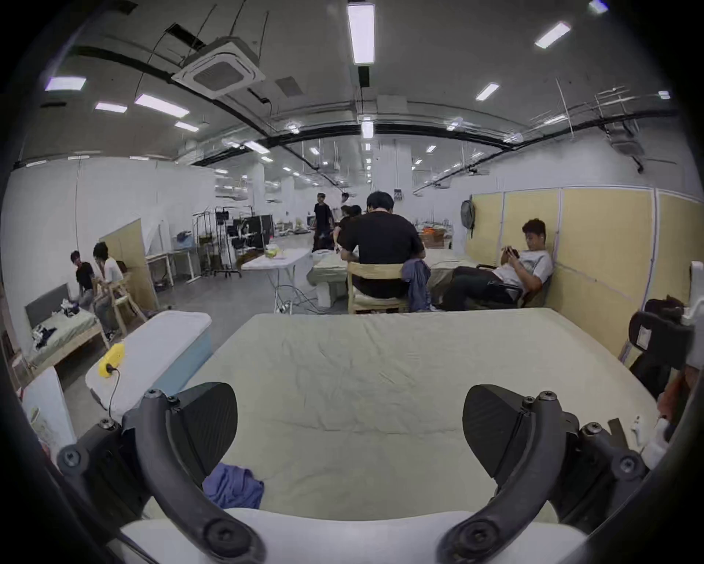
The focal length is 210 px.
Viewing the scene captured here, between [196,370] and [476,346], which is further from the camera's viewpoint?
[476,346]

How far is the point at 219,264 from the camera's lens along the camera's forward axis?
14.622 feet

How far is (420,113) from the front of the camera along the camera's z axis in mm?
5331

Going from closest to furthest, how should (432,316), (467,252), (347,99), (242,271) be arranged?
(432,316) → (467,252) → (242,271) → (347,99)

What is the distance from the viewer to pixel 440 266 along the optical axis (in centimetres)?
207.9

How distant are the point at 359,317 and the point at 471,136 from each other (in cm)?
706.1

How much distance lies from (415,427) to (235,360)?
0.728 metres

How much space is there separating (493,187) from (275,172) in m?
7.387

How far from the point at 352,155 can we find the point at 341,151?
42.1cm

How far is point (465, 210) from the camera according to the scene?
2.843 m

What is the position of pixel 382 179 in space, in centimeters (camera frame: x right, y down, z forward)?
(93.9, -326.0, 600.2)

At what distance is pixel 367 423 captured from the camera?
503mm

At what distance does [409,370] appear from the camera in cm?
70.3

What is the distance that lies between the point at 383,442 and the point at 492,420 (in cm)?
51.1

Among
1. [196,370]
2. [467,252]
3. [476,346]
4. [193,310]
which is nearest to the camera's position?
[196,370]

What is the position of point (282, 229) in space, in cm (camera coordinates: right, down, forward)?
(-268.0, -207.7, 759.8)

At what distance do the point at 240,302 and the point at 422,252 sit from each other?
8.038ft

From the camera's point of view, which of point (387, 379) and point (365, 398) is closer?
point (365, 398)

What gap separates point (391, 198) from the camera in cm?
144.1

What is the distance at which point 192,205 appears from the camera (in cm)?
427.3

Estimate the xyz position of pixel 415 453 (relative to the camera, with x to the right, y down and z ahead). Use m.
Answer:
(0.159, 0.429, 0.395)

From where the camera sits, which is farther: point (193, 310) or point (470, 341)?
point (193, 310)

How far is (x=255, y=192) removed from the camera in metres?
6.629
